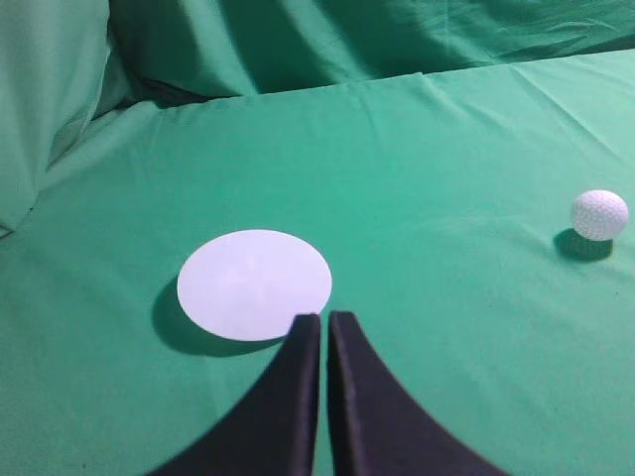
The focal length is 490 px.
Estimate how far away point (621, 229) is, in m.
0.376
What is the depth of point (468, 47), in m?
0.742
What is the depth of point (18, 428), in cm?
30.3
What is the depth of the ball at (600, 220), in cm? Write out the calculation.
True size ≈ 3.8 cm
Opposite edges: (600, 190), (600, 240)
Size in pixels = 240 - 190 = 50 px
Depth = focal length · true size / size in pixels = 490 · 3.8 / 50 = 37.2 cm
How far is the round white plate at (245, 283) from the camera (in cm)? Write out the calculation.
True size ≈ 11.7 cm
Opposite edges: (178, 285), (330, 285)
Size in pixels = 330 - 178 = 152 px
Depth = focal length · true size / size in pixels = 490 · 11.7 / 152 = 37.7 cm
